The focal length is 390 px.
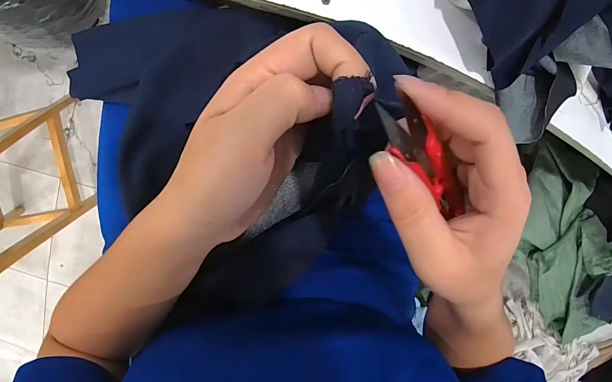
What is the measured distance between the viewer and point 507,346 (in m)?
0.299

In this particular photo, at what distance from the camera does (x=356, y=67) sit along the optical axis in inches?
6.06

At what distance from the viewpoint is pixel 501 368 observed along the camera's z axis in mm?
297

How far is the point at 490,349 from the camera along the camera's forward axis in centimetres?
28.0

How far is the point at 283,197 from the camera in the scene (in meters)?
0.270

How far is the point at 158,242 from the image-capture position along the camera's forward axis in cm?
18.8

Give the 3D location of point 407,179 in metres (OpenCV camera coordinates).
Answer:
(0.044, -0.005, 0.163)

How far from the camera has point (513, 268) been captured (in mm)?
1045

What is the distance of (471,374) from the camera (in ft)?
0.952

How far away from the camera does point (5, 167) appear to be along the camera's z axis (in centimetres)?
89.5

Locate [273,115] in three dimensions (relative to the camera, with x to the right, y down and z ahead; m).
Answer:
(-0.012, -0.029, 0.147)
